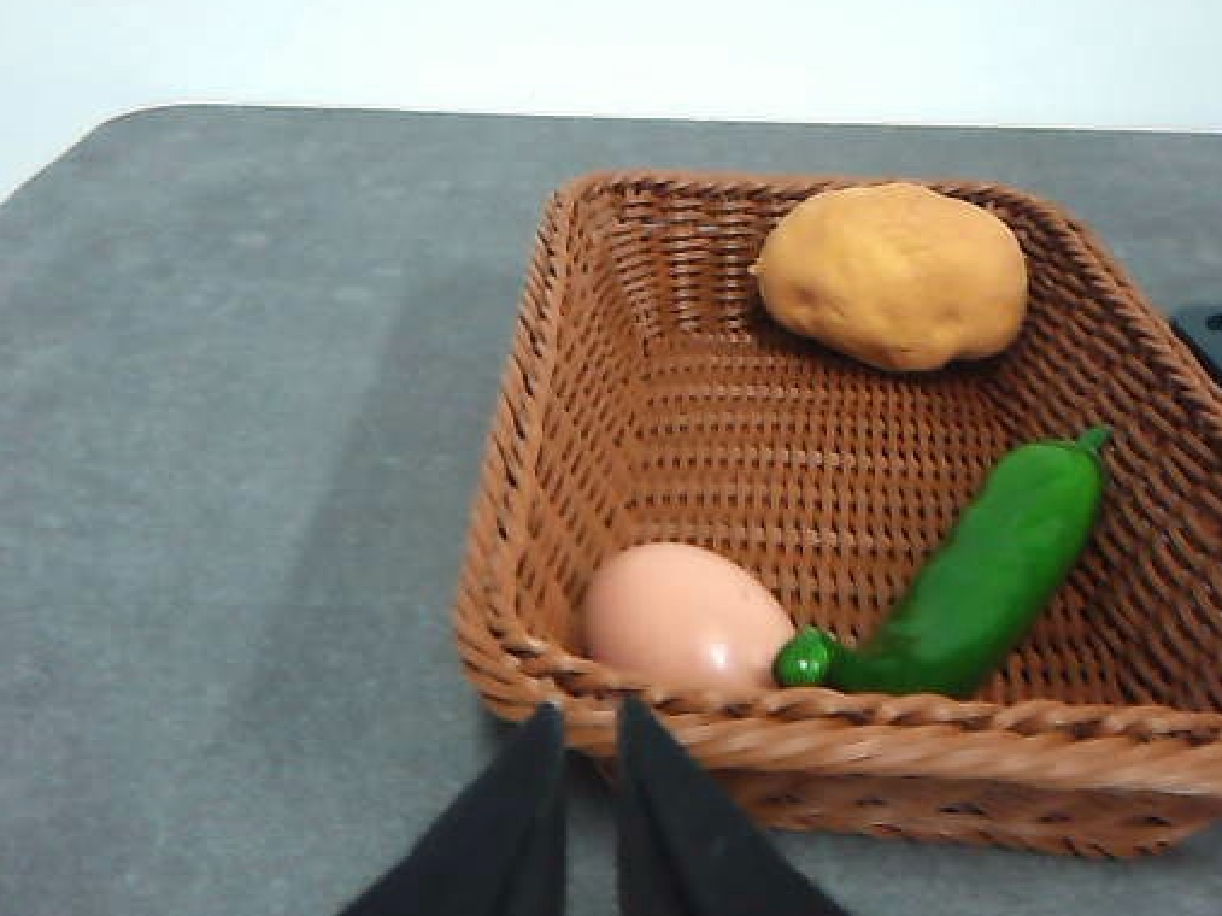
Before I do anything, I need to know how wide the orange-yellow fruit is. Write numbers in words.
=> Seven centimetres
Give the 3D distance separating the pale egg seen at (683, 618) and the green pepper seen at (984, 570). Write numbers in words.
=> Eight centimetres
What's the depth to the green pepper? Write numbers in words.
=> Twenty-seven centimetres
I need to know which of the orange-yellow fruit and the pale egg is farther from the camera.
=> The orange-yellow fruit
